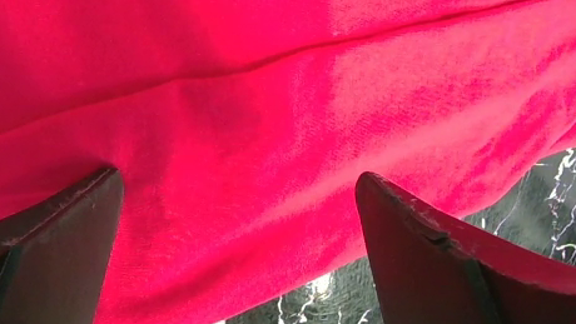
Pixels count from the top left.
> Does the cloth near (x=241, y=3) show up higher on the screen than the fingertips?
yes
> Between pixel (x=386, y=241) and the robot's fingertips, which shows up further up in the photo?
the robot's fingertips
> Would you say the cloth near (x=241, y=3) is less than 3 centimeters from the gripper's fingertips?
no
